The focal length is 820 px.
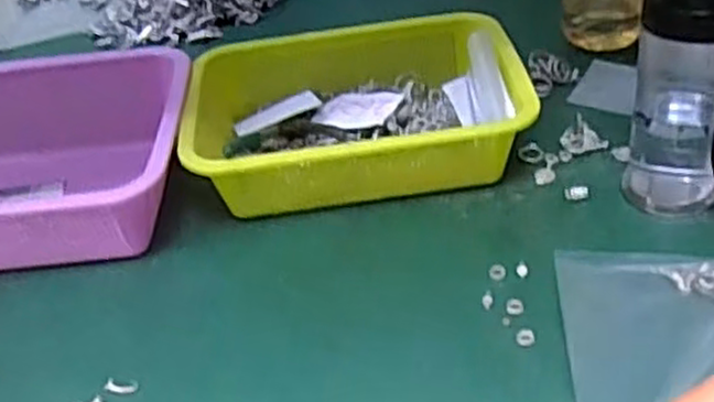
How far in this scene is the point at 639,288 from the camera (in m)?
0.529

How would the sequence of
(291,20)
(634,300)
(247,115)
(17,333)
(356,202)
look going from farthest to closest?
(291,20)
(247,115)
(356,202)
(17,333)
(634,300)

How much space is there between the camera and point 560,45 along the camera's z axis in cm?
83.3

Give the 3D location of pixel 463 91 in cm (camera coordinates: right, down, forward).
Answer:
(8.0, -8.2, 61.8)

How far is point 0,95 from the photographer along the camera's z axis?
0.720m

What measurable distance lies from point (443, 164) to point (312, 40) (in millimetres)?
184

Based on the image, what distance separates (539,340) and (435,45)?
1.009ft

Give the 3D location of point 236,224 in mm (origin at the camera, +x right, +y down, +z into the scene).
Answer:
(-95, 18, 642)

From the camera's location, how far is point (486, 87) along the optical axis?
0.625 meters

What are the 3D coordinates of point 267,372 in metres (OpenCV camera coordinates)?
(-0.057, 0.109, 0.519)

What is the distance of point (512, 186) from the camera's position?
0.636 m

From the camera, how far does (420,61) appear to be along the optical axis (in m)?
0.720

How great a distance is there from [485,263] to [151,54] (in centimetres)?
37.1

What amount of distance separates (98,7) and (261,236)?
1.602 ft

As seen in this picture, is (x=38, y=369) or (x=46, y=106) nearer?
(x=38, y=369)

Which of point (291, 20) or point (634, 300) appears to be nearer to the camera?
point (634, 300)

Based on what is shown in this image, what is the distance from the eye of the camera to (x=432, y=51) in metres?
0.717

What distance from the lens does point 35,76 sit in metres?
0.724

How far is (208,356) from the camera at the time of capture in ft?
1.740

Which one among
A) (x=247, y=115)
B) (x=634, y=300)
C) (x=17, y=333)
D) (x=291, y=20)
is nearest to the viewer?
(x=634, y=300)

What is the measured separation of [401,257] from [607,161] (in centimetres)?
19.2

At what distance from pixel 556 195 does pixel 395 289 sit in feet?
0.499

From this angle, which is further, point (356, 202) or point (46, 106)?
point (46, 106)
